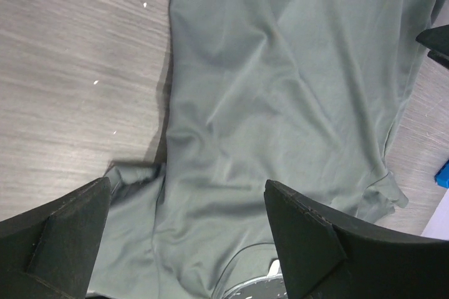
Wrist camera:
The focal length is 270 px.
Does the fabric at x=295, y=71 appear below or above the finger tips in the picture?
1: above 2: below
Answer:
1
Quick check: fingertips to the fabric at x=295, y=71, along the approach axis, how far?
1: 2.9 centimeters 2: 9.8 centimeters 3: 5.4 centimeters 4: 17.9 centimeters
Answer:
4
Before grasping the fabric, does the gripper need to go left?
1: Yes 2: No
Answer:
2
